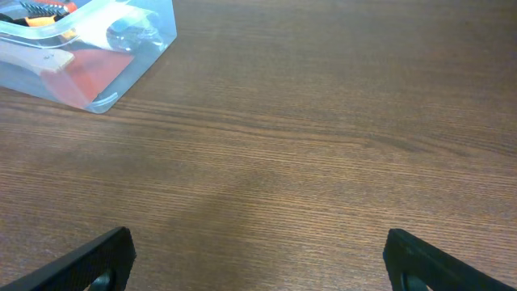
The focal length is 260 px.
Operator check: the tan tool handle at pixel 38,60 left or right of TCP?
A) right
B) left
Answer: B
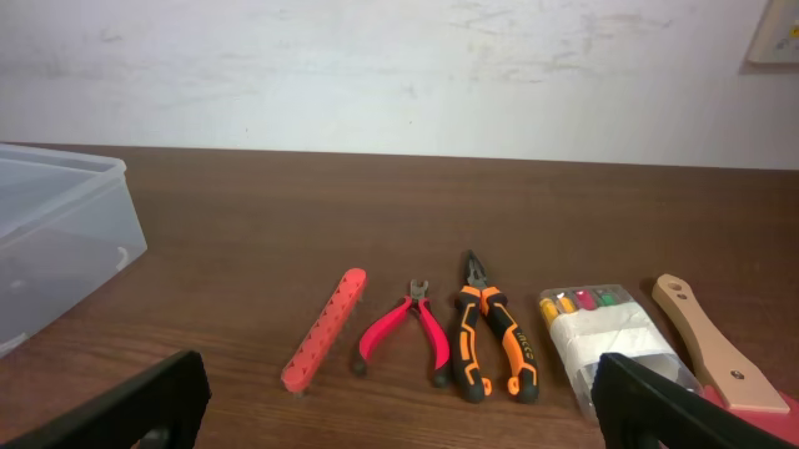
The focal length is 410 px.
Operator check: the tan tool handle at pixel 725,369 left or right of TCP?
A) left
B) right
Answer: B
